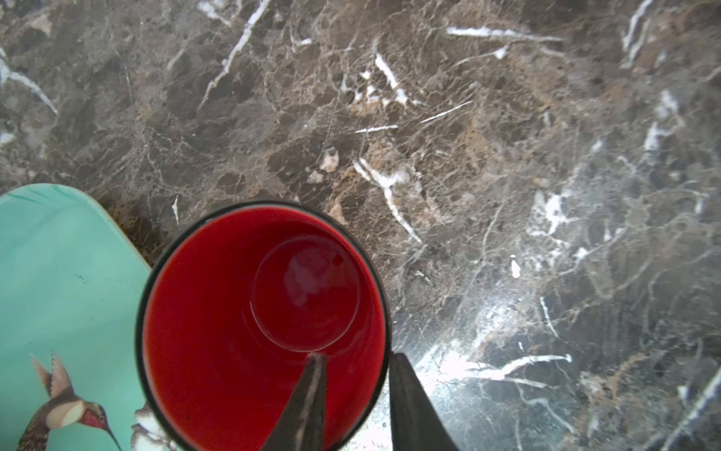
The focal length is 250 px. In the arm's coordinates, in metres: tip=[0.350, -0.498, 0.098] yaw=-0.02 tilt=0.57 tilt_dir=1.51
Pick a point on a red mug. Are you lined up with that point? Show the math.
Red mug: at (265, 324)
Where the gripper would land: (354, 323)
Offset right in the picture ≈ -0.055 m
Offset up in the picture ≈ 0.000 m
Picture right, in the arm's axes = (cos(yaw), sin(yaw)) = (cos(-0.02), sin(-0.02)) = (1.000, -0.020)
Picture up, in the arm's axes = (-sin(yaw), cos(yaw)) = (0.020, 1.000)
Move = offset right * picture right + offset up * picture up = -0.055 * (1.000, -0.020) + 0.000 * (0.020, 1.000) = (-0.055, 0.001) m
Goal = tip + move = (0.350, -0.498) + (-0.055, 0.001) = (0.295, -0.497) m
Length of the move = sqrt((-0.055)^2 + 0.001^2) = 0.055 m
Lined up (within 0.02 m)? 0.055 >= 0.02, so no
